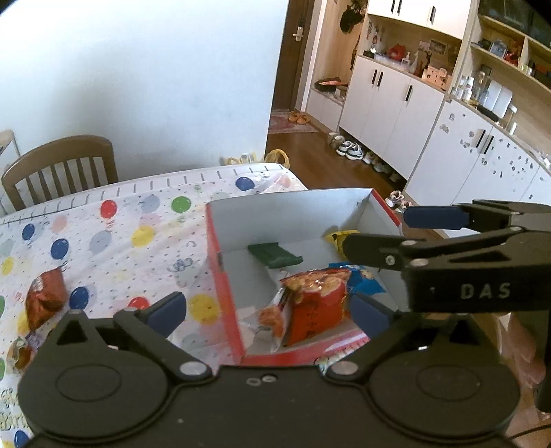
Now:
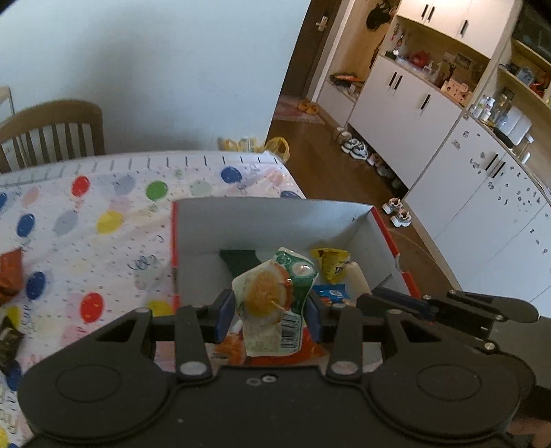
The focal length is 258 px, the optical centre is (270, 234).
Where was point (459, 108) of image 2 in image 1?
[442, 93]
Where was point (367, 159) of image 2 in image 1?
[363, 159]
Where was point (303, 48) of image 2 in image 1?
[284, 60]
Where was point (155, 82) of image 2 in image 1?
[154, 112]
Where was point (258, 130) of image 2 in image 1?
[256, 145]
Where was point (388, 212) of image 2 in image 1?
[391, 205]
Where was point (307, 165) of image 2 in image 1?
[307, 173]
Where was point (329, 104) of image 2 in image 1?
[318, 111]
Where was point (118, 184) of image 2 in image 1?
[145, 203]
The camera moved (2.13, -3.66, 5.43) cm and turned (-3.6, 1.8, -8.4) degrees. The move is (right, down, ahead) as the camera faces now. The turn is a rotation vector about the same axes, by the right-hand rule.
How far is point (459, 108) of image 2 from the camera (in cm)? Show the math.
In image 1: (442, 93)
Lens distortion: too large to triangulate
Estimated depth ≈ 121.7 cm
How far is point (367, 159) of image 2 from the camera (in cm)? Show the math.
In image 1: (363, 159)
Lens distortion: too large to triangulate
Estimated depth ≈ 218.8 cm
